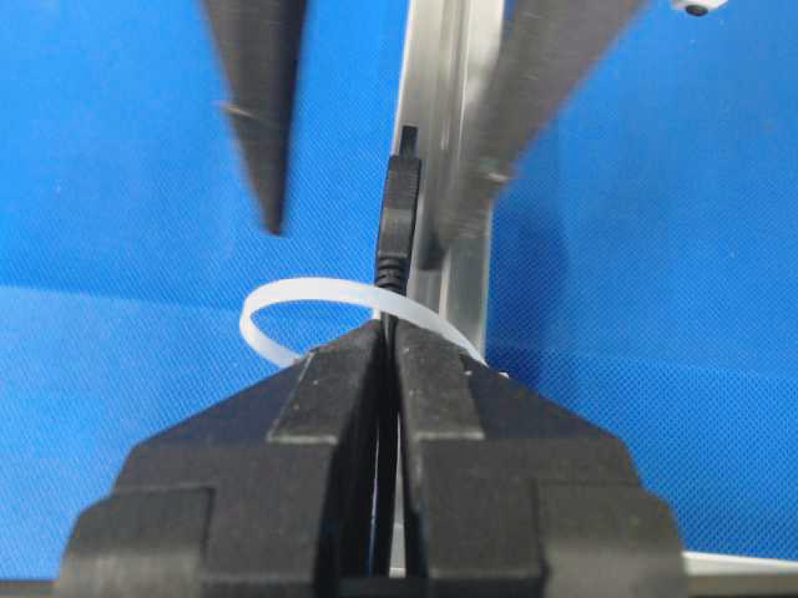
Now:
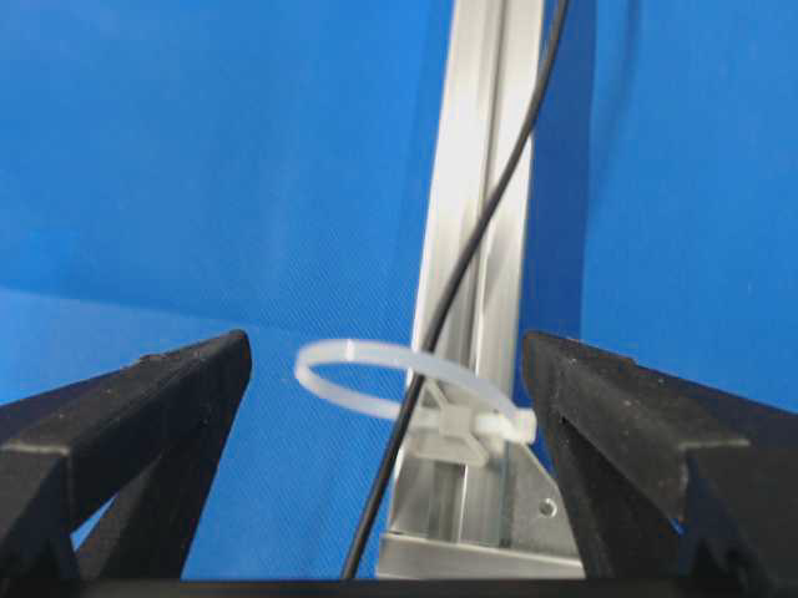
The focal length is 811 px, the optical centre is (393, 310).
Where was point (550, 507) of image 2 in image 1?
hidden
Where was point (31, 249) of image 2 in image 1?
out of view
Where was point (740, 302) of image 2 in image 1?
[723, 272]
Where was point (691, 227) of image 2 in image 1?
[668, 198]
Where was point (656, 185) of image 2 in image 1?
[629, 156]
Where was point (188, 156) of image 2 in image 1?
[133, 134]
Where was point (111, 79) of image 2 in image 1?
[51, 58]
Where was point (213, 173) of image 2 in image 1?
[159, 151]
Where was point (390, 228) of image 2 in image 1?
[350, 204]
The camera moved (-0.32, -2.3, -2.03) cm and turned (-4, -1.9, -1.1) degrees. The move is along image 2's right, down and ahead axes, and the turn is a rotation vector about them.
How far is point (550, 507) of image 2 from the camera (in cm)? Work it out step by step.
Same point in image 1: hidden, so can't triangulate
Depth ≈ 21.2 cm
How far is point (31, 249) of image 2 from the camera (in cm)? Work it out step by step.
Same point in image 1: out of view, so can't triangulate
Depth ≈ 26.6 cm
